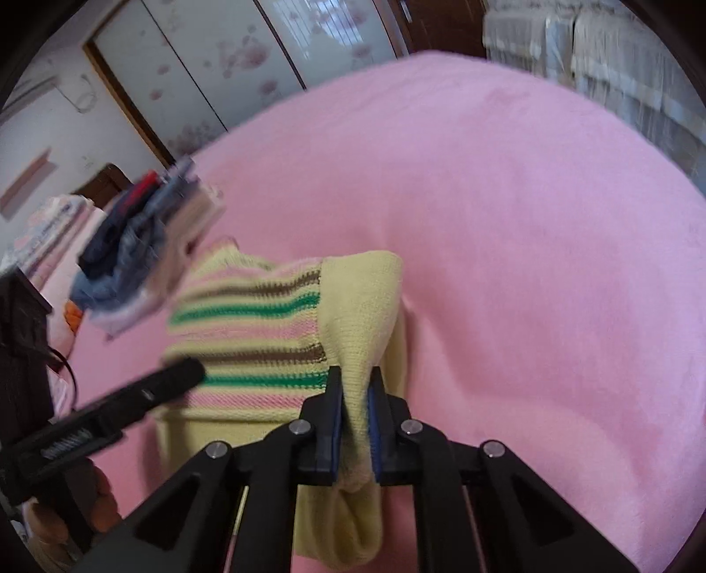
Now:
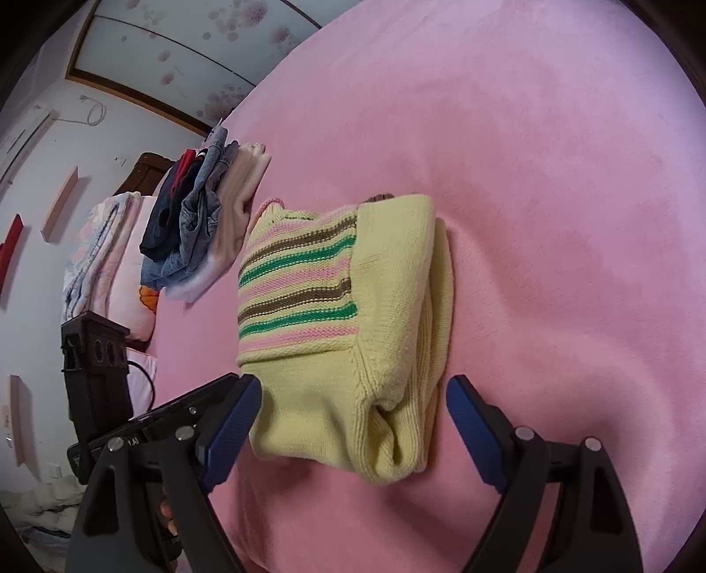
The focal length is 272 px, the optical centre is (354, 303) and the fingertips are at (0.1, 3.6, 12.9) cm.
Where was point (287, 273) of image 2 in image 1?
[235, 323]
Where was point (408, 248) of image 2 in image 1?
[375, 311]
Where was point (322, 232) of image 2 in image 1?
[280, 285]
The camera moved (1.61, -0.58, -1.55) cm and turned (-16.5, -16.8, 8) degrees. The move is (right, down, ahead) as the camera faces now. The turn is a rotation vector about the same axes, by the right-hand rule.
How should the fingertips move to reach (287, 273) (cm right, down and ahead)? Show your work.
Same point in image 1: (235, 323)
Lens distortion: too large to triangulate
Depth by eye: about 18.6 cm
Right of the camera = (x - centre x) * depth / focal length = (287 - 354) * 18.6 / 272 = -4.6 cm
Down from the camera = (y - centre y) * depth / focal length = (273 - 303) * 18.6 / 272 = -2.1 cm
From the fingertips = (right, down, depth) - fingertips = (-4.6, -2.1, 18.6) - (0.1, 3.6, 12.9) = (-4.7, -5.7, 5.7) cm
Would the fingertips close on that exact spot? no
